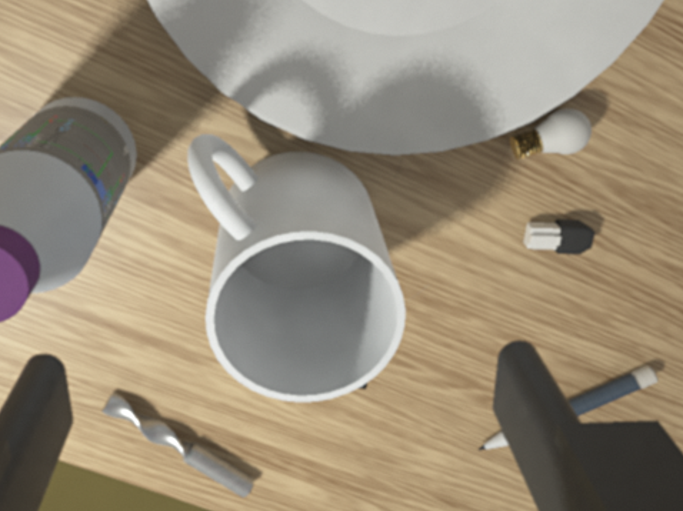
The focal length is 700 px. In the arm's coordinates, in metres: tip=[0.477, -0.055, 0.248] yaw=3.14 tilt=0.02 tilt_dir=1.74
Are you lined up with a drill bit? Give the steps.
Drill bit: at (186, 450)
Where the gripper would land: (276, 144)
Gap right in the picture ≈ -0.056 m
Gap up in the picture ≈ -0.179 m
Picture right, in the arm's axes = (cos(yaw), sin(yaw)) = (cos(3.14), sin(3.14)) = (-1.000, 0.002)
Picture up, in the arm's axes = (-sin(yaw), cos(yaw)) = (-0.002, -1.000)
Move = gap right * picture right + gap up * picture up = -0.056 * (-1.000, 0.002) + (-0.179) * (-0.002, -1.000) = (0.056, 0.179) m
Goal = tip + move = (0.477, -0.055) + (0.056, 0.179) = (0.533, 0.124) m
Length of the move = sqrt(0.056^2 + 0.179^2) = 0.188 m
Lined up (within 0.02 m)? 0.188 >= 0.02, so no
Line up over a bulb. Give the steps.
Bulb: at (555, 134)
Where the gripper would land: (276, 144)
Gap right in the picture ≈ 0.129 m
Gap up in the picture ≈ 0.007 m
Picture right, in the arm's axes = (cos(yaw), sin(yaw)) = (cos(3.14), sin(3.14)) = (-1.000, 0.002)
Picture up, in the arm's axes = (-sin(yaw), cos(yaw)) = (-0.002, -1.000)
Move = gap right * picture right + gap up * picture up = 0.129 * (-1.000, 0.002) + 0.007 * (-0.002, -1.000) = (-0.129, -0.007) m
Goal = tip + move = (0.477, -0.055) + (-0.129, -0.007) = (0.348, -0.062) m
Length of the move = sqrt((-0.129)^2 + (-0.007)^2) = 0.129 m
Lined up already (within 0.02 m)? 0.129 >= 0.02, so no
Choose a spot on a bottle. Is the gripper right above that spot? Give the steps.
Bottle: at (33, 210)
Where the gripper would land: (276, 144)
Gap right in the picture ≈ -0.083 m
Gap up in the picture ≈ 0.014 m (measured in the arm's xy plane; from this camera angle, the point appears below the landing spot)
Picture right, in the arm's axes = (cos(yaw), sin(yaw)) = (cos(3.14), sin(3.14)) = (-1.000, 0.002)
Picture up, in the arm's axes = (-sin(yaw), cos(yaw)) = (-0.002, -1.000)
Move = gap right * picture right + gap up * picture up = -0.083 * (-1.000, 0.002) + 0.014 * (-0.002, -1.000) = (0.083, -0.014) m
Goal = tip + move = (0.477, -0.055) + (0.083, -0.014) = (0.560, -0.069) m
Length of the move = sqrt(0.083^2 + (-0.014)^2) = 0.084 m
Lined up (within 0.02 m)? 0.084 >= 0.02, so no
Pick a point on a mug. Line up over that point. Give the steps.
Mug: at (296, 289)
Where the gripper would land: (276, 144)
Gap right in the picture ≈ 0.009 m
Gap up in the picture ≈ -0.079 m
Picture right, in the arm's axes = (cos(yaw), sin(yaw)) = (cos(3.14), sin(3.14)) = (-1.000, 0.002)
Picture up, in the arm's axes = (-sin(yaw), cos(yaw)) = (-0.002, -1.000)
Move = gap right * picture right + gap up * picture up = 0.009 * (-1.000, 0.002) + (-0.079) * (-0.002, -1.000) = (-0.009, 0.079) m
Goal = tip + move = (0.477, -0.055) + (-0.009, 0.079) = (0.468, 0.024) m
Length of the move = sqrt((-0.009)^2 + 0.079^2) = 0.080 m
Lined up already (within 0.02 m)? 0.080 >= 0.02, so no
